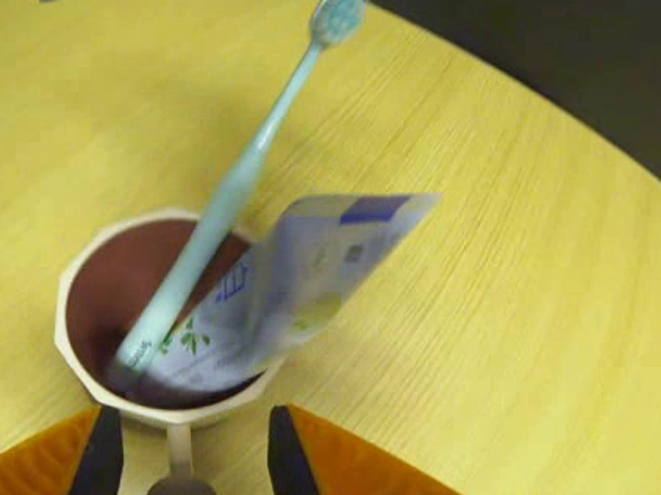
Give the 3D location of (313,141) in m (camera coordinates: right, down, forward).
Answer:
(-0.010, -0.081, 0.332)

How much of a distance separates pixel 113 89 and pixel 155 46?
63mm

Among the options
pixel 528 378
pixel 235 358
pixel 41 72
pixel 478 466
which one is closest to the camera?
pixel 235 358

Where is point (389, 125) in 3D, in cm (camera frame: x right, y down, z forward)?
(4.6, -9.8, 35.4)

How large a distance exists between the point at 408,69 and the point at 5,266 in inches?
13.51

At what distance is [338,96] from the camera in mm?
358

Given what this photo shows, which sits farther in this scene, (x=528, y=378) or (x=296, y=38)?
(x=296, y=38)

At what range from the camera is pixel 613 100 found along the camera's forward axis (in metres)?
0.361

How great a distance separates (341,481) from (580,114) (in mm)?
412

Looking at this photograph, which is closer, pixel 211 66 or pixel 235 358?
pixel 235 358

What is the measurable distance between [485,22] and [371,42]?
0.104 m

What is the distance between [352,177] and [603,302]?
0.210 m

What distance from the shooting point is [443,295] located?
29.7 cm

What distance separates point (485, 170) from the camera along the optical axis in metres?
0.352

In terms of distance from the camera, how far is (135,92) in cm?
32.0

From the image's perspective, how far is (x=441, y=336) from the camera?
11.20 inches

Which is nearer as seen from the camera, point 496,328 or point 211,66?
point 496,328

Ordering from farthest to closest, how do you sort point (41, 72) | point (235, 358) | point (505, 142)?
point (505, 142), point (41, 72), point (235, 358)

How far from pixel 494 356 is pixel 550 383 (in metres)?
0.048

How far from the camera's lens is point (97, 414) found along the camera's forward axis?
0.129 meters

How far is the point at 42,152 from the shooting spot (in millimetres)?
280

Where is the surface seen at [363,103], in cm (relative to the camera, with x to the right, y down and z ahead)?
(2.8, -11.9, 36.0)

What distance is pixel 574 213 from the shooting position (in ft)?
1.158
